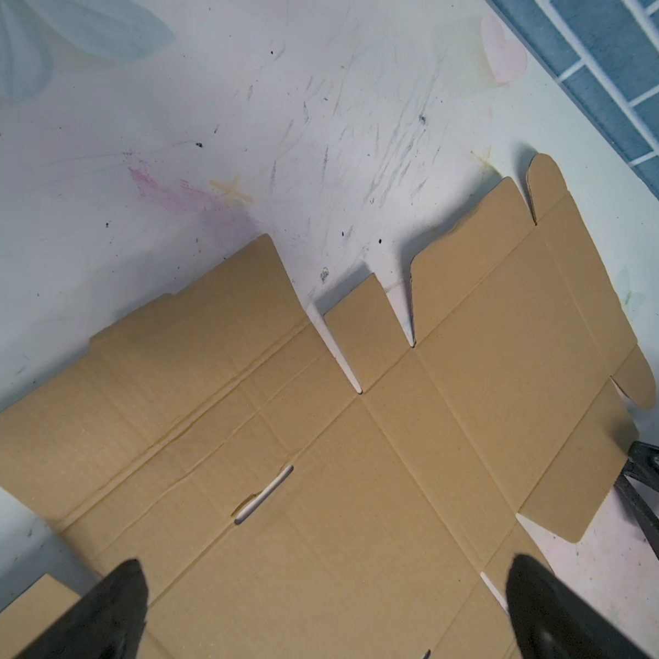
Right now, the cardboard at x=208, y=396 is 111 mm from the gripper tips.
